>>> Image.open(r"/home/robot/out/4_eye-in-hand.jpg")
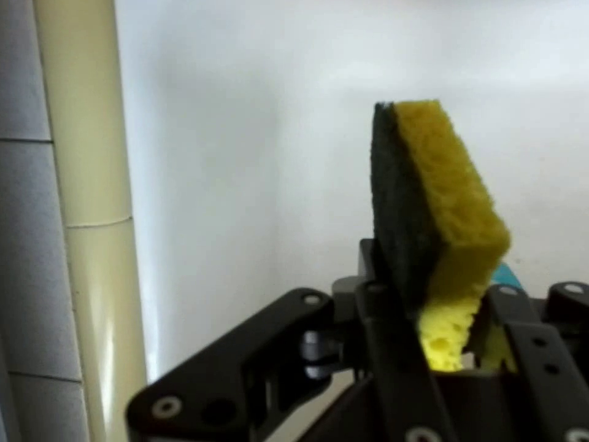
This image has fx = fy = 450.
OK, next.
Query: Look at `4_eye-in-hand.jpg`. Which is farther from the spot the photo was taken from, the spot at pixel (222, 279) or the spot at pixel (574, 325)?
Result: the spot at pixel (222, 279)
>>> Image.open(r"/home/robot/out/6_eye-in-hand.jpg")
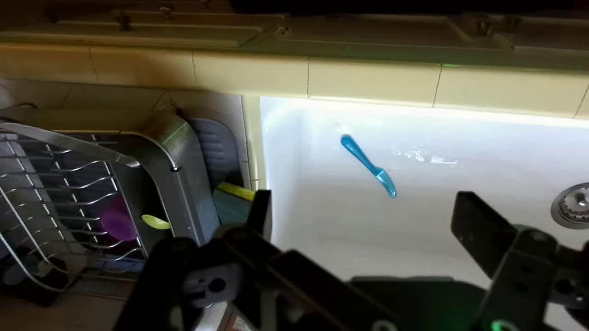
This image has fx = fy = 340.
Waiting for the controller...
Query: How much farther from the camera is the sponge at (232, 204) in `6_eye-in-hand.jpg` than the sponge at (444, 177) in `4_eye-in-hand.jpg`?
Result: 37.2 cm
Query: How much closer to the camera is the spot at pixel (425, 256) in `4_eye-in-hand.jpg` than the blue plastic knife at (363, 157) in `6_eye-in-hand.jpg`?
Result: 56.9 cm
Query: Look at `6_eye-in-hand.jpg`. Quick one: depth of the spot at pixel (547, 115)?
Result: 38.8 cm
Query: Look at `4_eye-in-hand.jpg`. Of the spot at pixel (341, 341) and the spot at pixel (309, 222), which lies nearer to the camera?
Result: the spot at pixel (341, 341)
